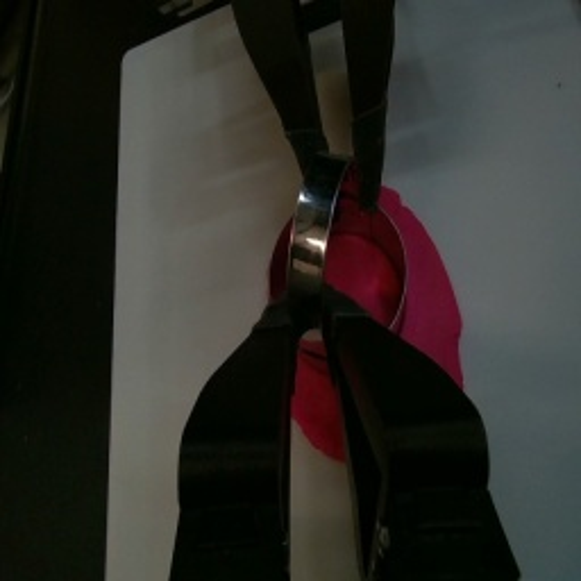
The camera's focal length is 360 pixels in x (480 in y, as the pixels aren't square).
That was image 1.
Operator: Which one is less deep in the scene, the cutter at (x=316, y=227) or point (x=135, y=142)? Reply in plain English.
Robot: The cutter at (x=316, y=227) is closer.
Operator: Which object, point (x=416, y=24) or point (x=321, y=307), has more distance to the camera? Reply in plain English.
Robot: Point (x=416, y=24).
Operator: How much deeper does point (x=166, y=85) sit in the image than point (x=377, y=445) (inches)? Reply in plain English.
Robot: Approximately 7.7 inches.
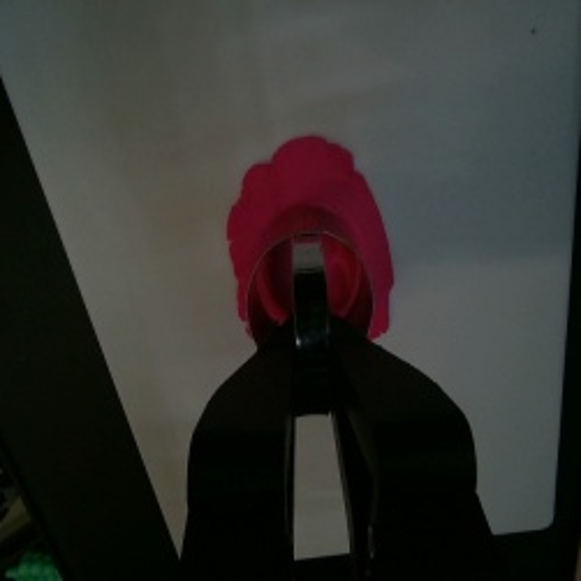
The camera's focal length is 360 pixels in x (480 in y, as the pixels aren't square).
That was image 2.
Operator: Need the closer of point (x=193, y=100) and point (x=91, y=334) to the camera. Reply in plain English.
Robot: Point (x=193, y=100).
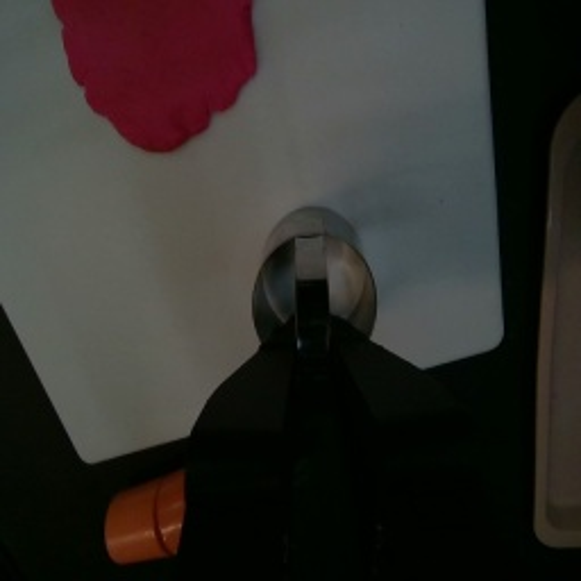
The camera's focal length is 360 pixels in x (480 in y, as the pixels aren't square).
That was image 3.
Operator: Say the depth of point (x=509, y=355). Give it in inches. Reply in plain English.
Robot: Estimated at 7.9 inches.
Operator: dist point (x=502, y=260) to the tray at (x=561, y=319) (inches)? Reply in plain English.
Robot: I get 1.8 inches.
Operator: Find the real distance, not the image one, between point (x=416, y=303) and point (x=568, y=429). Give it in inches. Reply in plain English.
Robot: Approximately 4.7 inches.
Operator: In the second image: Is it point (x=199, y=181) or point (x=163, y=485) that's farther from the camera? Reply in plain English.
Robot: Farther: point (x=163, y=485)
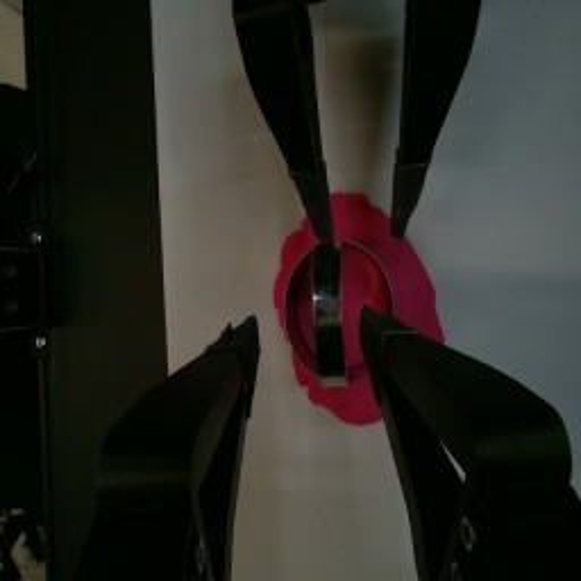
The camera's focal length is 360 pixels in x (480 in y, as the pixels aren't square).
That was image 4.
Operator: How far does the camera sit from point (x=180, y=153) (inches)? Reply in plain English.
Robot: That's 9.1 inches.
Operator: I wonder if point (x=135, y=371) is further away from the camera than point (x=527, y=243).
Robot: yes
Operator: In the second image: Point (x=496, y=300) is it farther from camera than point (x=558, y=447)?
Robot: no
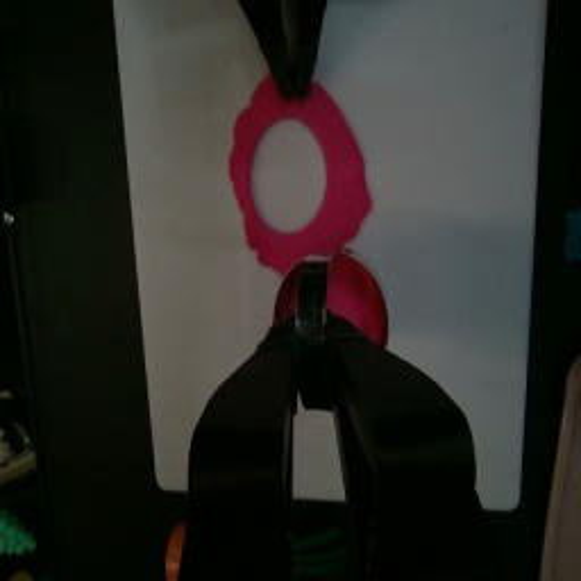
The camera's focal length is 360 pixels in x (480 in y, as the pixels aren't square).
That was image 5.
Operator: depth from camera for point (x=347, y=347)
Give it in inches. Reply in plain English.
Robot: It's about 4.2 inches away.
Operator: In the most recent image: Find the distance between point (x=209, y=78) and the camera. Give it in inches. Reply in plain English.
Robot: 9.2 inches.
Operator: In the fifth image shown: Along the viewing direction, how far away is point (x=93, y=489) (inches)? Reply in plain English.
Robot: About 11.8 inches from the camera.
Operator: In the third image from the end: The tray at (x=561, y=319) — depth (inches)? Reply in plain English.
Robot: It's 7.6 inches away.
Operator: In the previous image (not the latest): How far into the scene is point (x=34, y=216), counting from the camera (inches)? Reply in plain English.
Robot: Point (x=34, y=216) sits about 10.1 inches away.
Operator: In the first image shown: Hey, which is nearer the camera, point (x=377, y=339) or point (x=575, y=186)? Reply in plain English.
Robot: Point (x=377, y=339) is closer to the camera.
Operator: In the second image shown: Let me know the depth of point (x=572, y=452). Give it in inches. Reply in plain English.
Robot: Looks like 9.3 inches.
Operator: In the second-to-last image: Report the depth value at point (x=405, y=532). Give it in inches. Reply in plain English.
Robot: Looks like 8.2 inches.
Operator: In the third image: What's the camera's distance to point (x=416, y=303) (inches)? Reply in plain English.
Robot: The depth is 7.6 inches.
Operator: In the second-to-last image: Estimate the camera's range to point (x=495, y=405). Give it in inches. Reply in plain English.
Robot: The depth is 3.0 inches.
